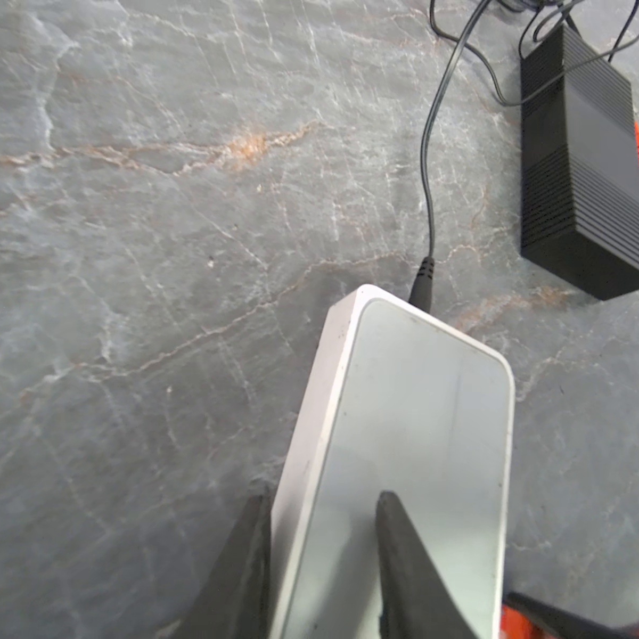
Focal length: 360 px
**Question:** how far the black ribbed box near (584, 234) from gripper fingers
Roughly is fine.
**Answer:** The gap is 17 cm.

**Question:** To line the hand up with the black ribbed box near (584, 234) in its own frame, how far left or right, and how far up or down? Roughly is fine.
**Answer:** It's 13 cm right and 4 cm up in the gripper's frame.

